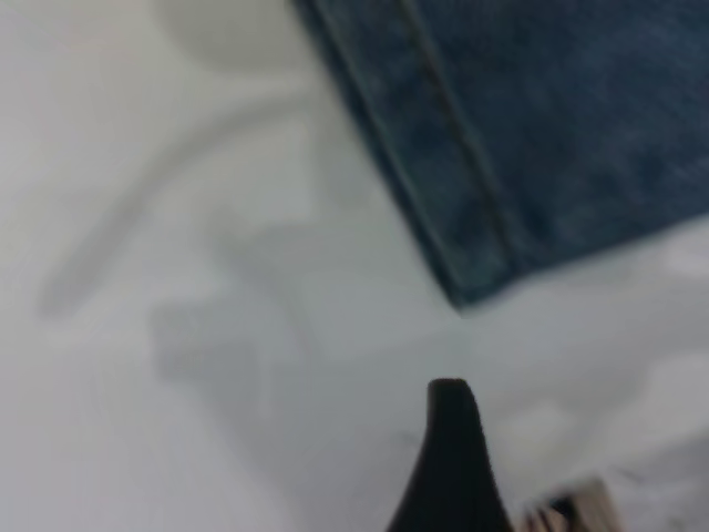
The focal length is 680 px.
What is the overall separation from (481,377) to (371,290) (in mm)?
31

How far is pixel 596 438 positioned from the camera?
15.3cm

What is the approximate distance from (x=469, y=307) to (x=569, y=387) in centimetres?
2.9

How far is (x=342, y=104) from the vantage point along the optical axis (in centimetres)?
13.6

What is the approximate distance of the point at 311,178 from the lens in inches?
5.50

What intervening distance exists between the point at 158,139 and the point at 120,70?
0.048 feet

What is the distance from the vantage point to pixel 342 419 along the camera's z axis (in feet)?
0.505

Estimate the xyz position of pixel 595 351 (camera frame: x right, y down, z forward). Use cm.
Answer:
(5.0, 1.7, 14.8)

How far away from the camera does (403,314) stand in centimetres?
14.6

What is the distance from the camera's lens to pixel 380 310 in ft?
0.481

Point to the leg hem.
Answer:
(443, 187)

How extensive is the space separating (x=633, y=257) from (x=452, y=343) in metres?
0.041

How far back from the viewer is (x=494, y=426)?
0.153 m

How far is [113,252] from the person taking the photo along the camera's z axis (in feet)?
0.478

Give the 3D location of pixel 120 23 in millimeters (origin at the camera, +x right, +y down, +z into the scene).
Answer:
(-47, -48, 133)
